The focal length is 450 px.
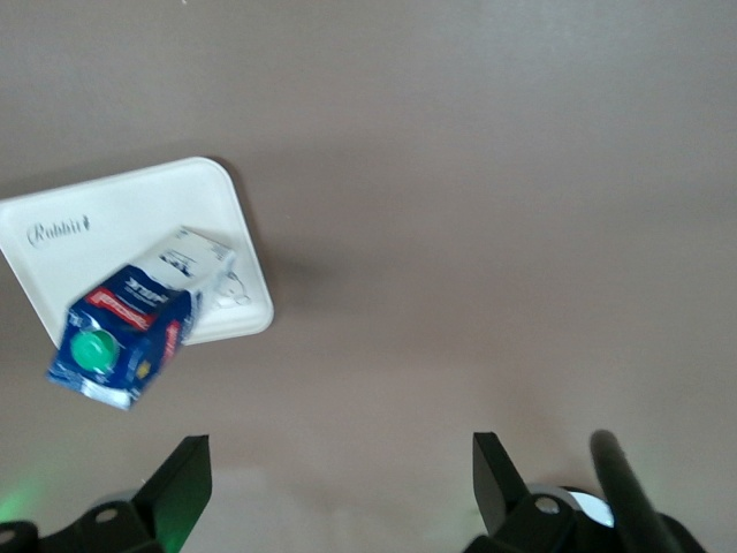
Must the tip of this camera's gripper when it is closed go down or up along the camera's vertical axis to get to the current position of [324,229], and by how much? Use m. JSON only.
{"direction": "up", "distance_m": 0.115}

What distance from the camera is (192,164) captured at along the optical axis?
0.484 m

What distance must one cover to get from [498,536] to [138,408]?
66.4cm

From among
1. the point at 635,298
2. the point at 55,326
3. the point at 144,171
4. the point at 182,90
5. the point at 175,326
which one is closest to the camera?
the point at 175,326

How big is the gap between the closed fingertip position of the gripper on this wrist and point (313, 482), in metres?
0.573

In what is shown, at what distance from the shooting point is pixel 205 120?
1.545 ft

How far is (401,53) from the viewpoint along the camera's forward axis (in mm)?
435

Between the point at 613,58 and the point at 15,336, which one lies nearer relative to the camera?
the point at 613,58

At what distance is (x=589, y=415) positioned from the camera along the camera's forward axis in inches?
23.43

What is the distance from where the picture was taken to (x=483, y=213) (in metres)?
0.494

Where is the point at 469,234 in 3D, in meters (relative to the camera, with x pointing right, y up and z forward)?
(0.111, 0.050, 0.505)

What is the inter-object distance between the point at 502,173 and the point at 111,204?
44.2cm

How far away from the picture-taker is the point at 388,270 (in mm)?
527

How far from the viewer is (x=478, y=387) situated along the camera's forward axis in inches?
23.09

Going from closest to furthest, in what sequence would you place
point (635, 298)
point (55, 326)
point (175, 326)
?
point (175, 326), point (635, 298), point (55, 326)

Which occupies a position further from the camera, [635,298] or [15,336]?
[15,336]

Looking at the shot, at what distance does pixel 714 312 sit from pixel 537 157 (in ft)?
0.965

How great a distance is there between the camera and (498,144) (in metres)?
0.464

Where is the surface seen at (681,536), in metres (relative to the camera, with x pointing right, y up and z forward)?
(0.067, -0.056, 0.095)

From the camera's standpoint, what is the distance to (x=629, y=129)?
0.450 meters

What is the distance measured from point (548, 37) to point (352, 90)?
19.4 cm

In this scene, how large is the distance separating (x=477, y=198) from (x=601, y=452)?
0.372m

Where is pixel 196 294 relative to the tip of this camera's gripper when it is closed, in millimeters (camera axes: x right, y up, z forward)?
(-158, 44, 265)

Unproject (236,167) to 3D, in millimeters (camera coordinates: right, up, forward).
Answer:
(-148, 122, 489)

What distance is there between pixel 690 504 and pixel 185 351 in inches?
29.68

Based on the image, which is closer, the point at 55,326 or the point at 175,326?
the point at 175,326

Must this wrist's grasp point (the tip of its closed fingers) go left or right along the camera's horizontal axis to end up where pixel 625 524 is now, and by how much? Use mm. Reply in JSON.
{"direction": "right", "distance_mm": 66}
